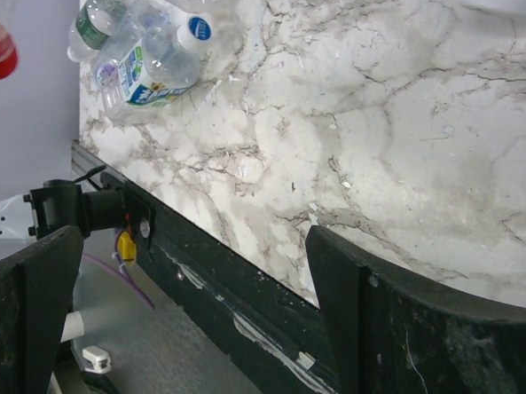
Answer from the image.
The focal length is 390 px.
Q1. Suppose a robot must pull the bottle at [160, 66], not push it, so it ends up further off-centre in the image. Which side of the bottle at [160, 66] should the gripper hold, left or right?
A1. left

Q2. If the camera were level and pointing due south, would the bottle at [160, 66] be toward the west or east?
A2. east

